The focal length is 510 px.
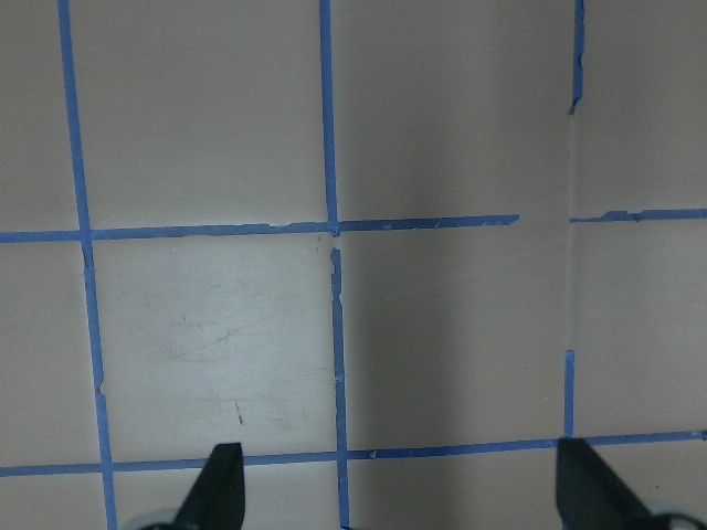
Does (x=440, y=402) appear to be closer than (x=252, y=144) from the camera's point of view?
No

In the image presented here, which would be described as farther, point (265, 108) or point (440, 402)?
point (440, 402)

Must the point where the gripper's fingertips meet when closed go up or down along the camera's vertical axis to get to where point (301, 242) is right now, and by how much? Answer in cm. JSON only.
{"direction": "up", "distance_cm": 8.2}

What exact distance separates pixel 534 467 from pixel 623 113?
378 millimetres

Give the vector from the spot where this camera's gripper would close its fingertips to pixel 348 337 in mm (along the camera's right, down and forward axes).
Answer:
(-21, 14, 362)

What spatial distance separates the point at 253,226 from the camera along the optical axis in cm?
50.4

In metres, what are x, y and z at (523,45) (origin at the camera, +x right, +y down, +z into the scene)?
(0.161, -0.214, 0.495)

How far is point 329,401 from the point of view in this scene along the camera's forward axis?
1.738 ft

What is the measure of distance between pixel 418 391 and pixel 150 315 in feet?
0.924

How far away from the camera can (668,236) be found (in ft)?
1.724

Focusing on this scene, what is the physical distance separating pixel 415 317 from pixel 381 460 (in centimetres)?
15.8

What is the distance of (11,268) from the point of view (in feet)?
1.634

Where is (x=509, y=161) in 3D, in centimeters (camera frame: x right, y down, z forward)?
(15.2, -10.5, 50.8)

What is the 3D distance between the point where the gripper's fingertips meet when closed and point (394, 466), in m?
0.412

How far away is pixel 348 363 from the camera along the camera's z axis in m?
0.526

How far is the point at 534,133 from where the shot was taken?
1.660 ft

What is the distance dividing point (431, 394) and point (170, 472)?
0.282 meters

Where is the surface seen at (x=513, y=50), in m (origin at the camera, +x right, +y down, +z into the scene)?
(0.151, -0.210, 0.495)

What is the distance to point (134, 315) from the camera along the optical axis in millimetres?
509

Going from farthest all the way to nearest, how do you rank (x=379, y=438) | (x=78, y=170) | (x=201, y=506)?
(x=379, y=438)
(x=78, y=170)
(x=201, y=506)

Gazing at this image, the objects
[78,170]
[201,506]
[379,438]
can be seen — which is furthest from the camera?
[379,438]

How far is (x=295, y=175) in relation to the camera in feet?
1.641

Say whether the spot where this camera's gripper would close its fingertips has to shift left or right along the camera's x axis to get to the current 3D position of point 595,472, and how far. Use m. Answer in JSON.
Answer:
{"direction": "right", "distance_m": 0.045}

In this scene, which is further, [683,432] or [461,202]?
[683,432]

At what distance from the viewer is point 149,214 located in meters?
0.498

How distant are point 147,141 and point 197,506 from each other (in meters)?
0.446

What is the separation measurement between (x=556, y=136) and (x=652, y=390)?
289 millimetres
